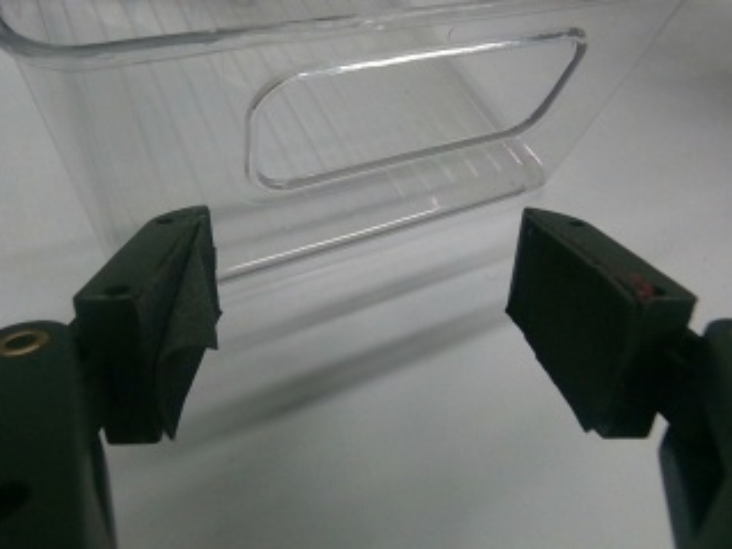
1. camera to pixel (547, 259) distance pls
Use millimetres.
98 millimetres
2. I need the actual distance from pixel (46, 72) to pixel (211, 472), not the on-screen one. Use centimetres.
9.4 centimetres
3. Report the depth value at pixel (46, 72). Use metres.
0.072 metres
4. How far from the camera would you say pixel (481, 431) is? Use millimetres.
141 millimetres
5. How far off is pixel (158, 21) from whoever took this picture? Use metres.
0.195 metres
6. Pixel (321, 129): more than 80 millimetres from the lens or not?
Yes
